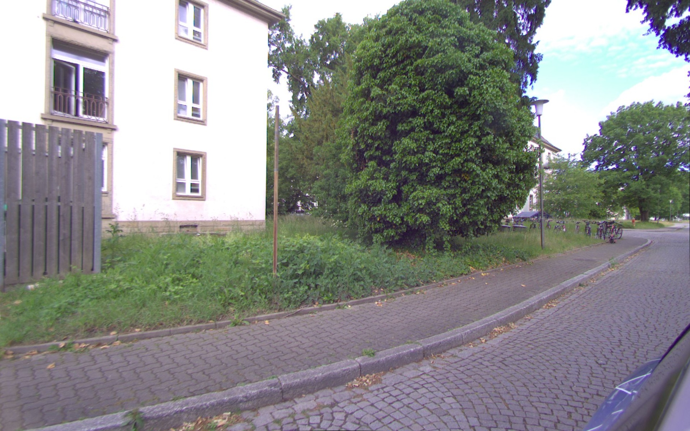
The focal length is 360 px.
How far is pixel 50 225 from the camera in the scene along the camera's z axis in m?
5.75

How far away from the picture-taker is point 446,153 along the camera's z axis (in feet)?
27.9

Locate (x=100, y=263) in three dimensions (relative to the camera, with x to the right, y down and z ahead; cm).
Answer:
(-422, 88, 628)

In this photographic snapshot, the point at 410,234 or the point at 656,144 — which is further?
the point at 656,144

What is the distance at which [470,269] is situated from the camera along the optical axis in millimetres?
8306

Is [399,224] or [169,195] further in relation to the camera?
[169,195]

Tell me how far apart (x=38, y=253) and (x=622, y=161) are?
208 feet

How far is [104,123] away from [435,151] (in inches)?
516

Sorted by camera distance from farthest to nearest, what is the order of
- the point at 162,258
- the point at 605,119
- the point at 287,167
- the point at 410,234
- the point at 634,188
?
the point at 605,119
the point at 634,188
the point at 287,167
the point at 410,234
the point at 162,258

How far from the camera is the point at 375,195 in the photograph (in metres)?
9.05

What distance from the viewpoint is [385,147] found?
29.7ft

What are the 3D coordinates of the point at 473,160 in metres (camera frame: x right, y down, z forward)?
(3.12, -1.14, 8.36)

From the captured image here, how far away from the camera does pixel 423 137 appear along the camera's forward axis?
8.52 meters

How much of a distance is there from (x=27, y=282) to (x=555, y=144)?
6427cm

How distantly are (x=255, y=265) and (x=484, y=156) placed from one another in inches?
236

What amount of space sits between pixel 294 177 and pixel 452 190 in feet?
78.4

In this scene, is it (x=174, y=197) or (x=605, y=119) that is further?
(x=605, y=119)

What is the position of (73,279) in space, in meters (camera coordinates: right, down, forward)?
(-3.93, 0.96, 5.26)

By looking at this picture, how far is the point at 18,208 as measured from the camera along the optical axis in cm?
557

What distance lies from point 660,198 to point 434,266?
6007cm

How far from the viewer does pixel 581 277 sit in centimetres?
829

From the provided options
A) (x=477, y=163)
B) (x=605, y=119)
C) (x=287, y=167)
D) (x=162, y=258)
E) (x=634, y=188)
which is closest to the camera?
(x=162, y=258)

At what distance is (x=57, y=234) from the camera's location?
19.1 feet
